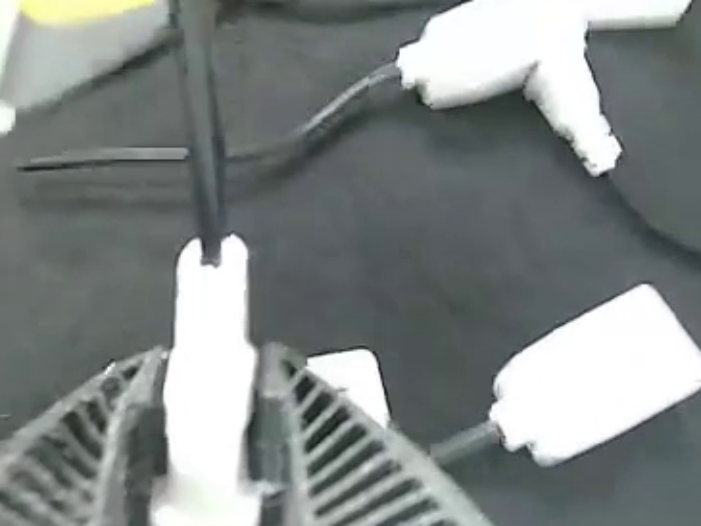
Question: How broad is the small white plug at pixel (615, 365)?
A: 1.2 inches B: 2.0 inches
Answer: A

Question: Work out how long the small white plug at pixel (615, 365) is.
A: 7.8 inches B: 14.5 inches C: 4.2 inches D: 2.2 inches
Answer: D

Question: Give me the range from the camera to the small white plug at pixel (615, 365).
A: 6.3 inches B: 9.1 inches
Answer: B

